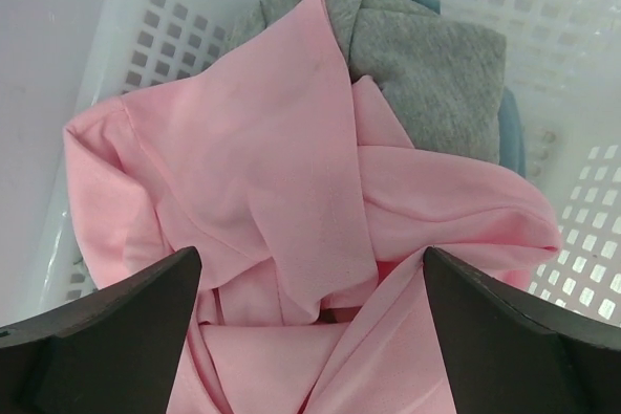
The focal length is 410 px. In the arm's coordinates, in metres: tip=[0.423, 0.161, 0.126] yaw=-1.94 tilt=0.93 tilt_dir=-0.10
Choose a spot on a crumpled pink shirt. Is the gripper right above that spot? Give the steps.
Crumpled pink shirt: at (280, 193)
Where the gripper would land: (322, 252)
Gap right in the image ~ -0.019 m
Gap up in the image ~ 0.025 m
Image right, in the arm's axes = (cos(yaw), sin(yaw)) = (cos(-1.94), sin(-1.94)) = (-0.361, -0.933)
Image up, in the arm's axes = (-sin(yaw), cos(yaw)) = (0.933, -0.361)
Move = gap right * image right + gap up * image up = -0.019 * (-0.361, -0.933) + 0.025 * (0.933, -0.361) = (0.030, 0.009) m
Goal = tip + move = (0.423, 0.161) + (0.030, 0.009) = (0.453, 0.170) m
Distance to move = sqrt(0.030**2 + 0.009**2) = 0.031 m
Lined up (within 0.02 m)? 0.031 >= 0.02, so no
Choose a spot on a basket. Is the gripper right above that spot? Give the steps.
Basket: at (595, 46)
Where the gripper would land: (322, 252)
Gap right in the image ~ 0.102 m
Gap up in the image ~ 0.080 m
Image right, in the arm's axes = (cos(yaw), sin(yaw)) = (cos(-1.94), sin(-1.94)) = (-0.361, -0.933)
Image up, in the arm's axes = (-sin(yaw), cos(yaw)) = (0.933, -0.361)
Move = gap right * image right + gap up * image up = 0.102 * (-0.361, -0.933) + 0.080 * (0.933, -0.361) = (0.038, -0.124) m
Goal = tip + move = (0.423, 0.161) + (0.038, -0.124) = (0.461, 0.037) m
Distance to move = sqrt(0.038**2 + (-0.124)**2) = 0.130 m
Lined up (within 0.02 m)? 0.130 >= 0.02, so no
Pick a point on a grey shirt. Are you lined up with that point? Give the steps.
Grey shirt: at (427, 67)
Where the gripper would land: (322, 252)
Gap right in the image ~ 0.039 m
Gap up in the image ~ 0.076 m
Image right, in the arm's axes = (cos(yaw), sin(yaw)) = (cos(-1.94), sin(-1.94)) = (-0.361, -0.933)
Image up, in the arm's axes = (-sin(yaw), cos(yaw)) = (0.933, -0.361)
Move = gap right * image right + gap up * image up = 0.039 * (-0.361, -0.933) + 0.076 * (0.933, -0.361) = (0.057, -0.064) m
Goal = tip + move = (0.423, 0.161) + (0.057, -0.064) = (0.480, 0.097) m
Distance to move = sqrt(0.057**2 + (-0.064)**2) = 0.086 m
Lined up (within 0.02 m)? 0.086 >= 0.02, so no
